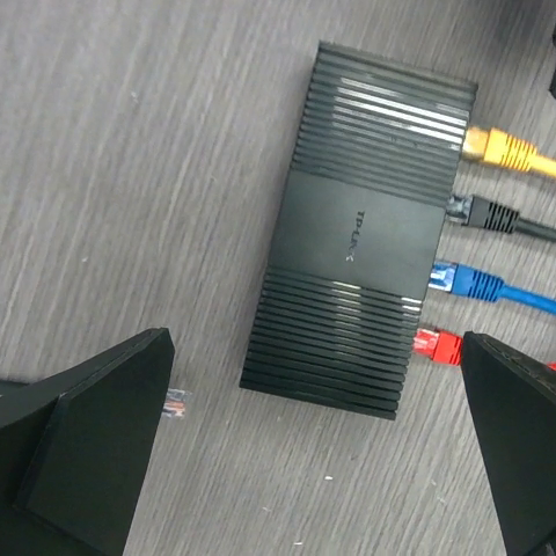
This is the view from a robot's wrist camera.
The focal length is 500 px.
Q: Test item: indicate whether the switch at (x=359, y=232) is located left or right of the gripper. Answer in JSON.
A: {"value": "right"}
